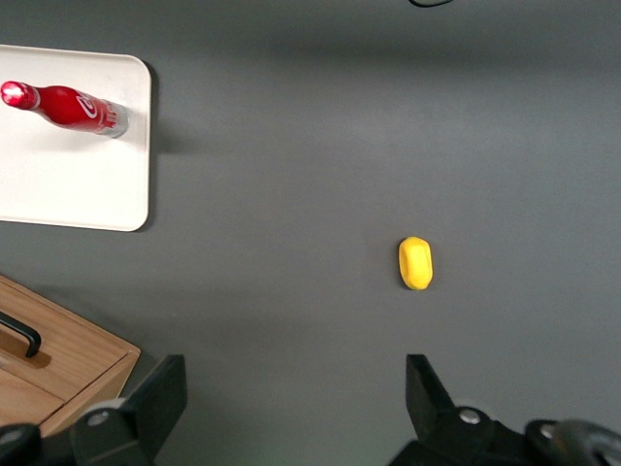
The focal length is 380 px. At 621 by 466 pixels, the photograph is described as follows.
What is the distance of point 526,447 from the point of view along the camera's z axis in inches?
3.53

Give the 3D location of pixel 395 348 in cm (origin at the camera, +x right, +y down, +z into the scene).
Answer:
(13.3, 19.0, 61.9)

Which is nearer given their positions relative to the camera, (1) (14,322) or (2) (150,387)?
(2) (150,387)

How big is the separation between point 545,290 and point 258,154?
1.668ft

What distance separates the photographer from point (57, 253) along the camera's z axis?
609mm

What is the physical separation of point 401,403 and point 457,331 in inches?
6.15

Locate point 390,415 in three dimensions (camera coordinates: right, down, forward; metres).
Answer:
(0.129, 0.311, 0.636)

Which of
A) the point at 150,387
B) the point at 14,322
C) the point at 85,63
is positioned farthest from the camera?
the point at 85,63

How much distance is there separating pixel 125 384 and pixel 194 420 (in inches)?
5.25

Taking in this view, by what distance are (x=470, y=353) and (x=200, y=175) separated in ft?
1.726

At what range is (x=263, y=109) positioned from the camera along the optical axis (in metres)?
0.569

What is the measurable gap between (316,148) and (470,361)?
0.432 metres

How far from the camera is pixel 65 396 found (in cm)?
46.7

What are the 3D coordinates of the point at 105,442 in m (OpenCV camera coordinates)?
(-0.048, 0.048, 0.085)

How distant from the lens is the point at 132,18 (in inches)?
21.83

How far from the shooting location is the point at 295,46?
0.555 meters

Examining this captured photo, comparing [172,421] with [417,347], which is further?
[417,347]

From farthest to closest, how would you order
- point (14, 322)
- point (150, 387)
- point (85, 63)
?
point (85, 63), point (14, 322), point (150, 387)

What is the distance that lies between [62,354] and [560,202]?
77.5 centimetres

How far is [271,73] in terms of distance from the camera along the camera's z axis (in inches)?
22.09

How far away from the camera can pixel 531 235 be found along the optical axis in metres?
0.587

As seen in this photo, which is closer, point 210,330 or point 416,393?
point 416,393

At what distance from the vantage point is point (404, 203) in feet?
1.918
